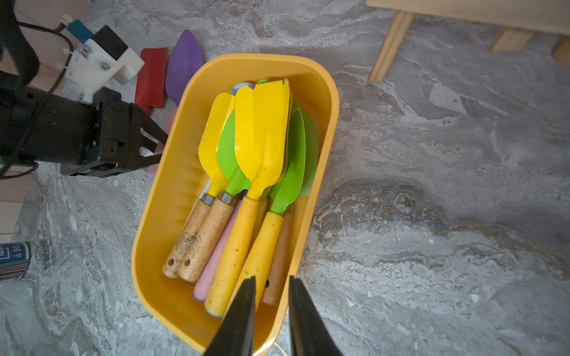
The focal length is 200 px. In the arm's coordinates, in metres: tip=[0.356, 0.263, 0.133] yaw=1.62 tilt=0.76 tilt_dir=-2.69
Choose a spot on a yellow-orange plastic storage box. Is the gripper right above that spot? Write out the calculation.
Yellow-orange plastic storage box: pixel (165, 294)
Spot straight below the gripper: (301, 266)
Offset right in the image ≈ -0.141 m
Offset up in the image ≈ -0.036 m
Image right, in the arm's axes = (cos(yaw), sin(yaw)) = (cos(1.62), sin(1.62)) = (-0.049, 0.999)
Image up, in the arm's axes = (-sin(yaw), cos(yaw)) = (-0.999, -0.049)
Move = offset right × image right + offset up × image up = -0.141 × (-0.049, 0.999) + (-0.036) × (-0.999, -0.049) = (0.043, -0.139) m
Goal = tip + move = (0.356, 0.263) + (0.043, -0.139) = (0.399, 0.124) m
Distance to move = √(0.043² + (-0.139)²) = 0.145 m
Lined up (within 0.02 m)? 0.145 ≥ 0.02, so no
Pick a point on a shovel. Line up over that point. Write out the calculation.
Shovel: pixel (262, 104)
Spot straight below the gripper: (301, 266)
Offset right in the image ≈ -0.034 m
Offset up in the image ≈ 0.129 m
Image right, in the arm's axes = (cos(yaw), sin(yaw)) = (cos(1.62), sin(1.62)) = (-0.049, 0.999)
Image up, in the arm's axes = (-sin(yaw), cos(yaw)) = (-0.999, -0.049)
Move = offset right × image right + offset up × image up = -0.034 × (-0.049, 0.999) + 0.129 × (-0.999, -0.049) = (-0.127, -0.040) m
Goal = tip + move = (0.356, 0.263) + (-0.127, -0.040) = (0.229, 0.223) m
Distance to move = √((-0.127)² + (-0.040)²) = 0.133 m
Lined up before moving (within 0.02 m)? 0.133 ≥ 0.02, so no
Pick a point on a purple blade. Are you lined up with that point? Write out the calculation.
Purple blade: pixel (187, 61)
Spot straight below the gripper: (301, 266)
Offset right in the image ≈ -0.178 m
Offset up in the image ≈ 0.251 m
Image right, in the arm's axes = (cos(yaw), sin(yaw)) = (cos(1.62), sin(1.62)) = (-0.049, 0.999)
Image up, in the arm's axes = (-sin(yaw), cos(yaw)) = (-0.999, -0.049)
Move = offset right × image right + offset up × image up = -0.178 × (-0.049, 0.999) + 0.251 × (-0.999, -0.049) = (-0.242, -0.190) m
Goal = tip + move = (0.356, 0.263) + (-0.242, -0.190) = (0.114, 0.073) m
Distance to move = √((-0.242)² + (-0.190)²) = 0.308 m
Lined up (within 0.02 m)? 0.308 ≥ 0.02, so no
